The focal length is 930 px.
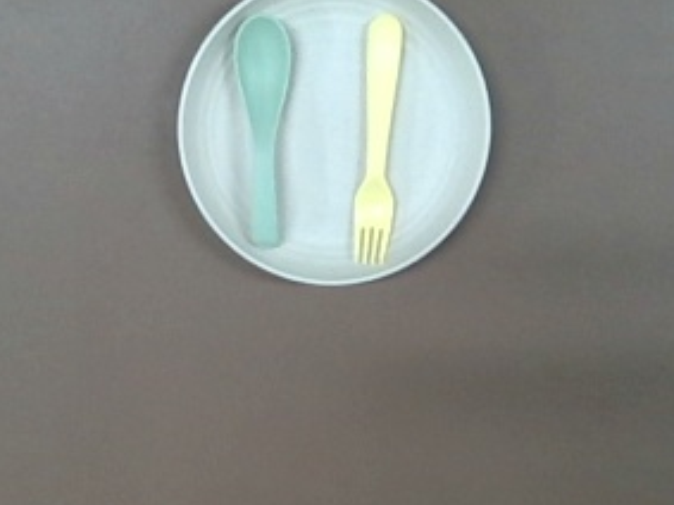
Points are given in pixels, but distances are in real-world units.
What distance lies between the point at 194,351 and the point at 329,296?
100mm

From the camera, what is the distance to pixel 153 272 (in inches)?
24.34

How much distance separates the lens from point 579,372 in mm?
644

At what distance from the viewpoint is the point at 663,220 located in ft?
2.080

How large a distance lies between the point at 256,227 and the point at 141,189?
0.081 meters

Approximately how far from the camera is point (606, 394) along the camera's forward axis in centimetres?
64.7

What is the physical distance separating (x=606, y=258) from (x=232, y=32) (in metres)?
0.291

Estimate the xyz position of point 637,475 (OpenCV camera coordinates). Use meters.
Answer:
(0.207, 0.155, 0.655)

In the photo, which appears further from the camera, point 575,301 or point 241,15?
point 575,301

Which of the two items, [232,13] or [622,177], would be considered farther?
[622,177]

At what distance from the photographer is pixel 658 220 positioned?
2.079ft

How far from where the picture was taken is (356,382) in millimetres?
636

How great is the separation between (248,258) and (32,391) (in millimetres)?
179

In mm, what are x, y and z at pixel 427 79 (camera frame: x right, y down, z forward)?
(58, -113, 613)

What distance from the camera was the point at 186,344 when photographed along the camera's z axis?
24.61 inches

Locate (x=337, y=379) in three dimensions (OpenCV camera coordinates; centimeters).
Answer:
(-0.1, 8.7, 63.4)

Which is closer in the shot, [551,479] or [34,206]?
[34,206]

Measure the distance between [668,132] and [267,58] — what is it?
268 mm

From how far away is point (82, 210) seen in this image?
2.000ft

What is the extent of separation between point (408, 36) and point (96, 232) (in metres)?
0.243

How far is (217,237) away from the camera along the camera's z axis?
0.618m
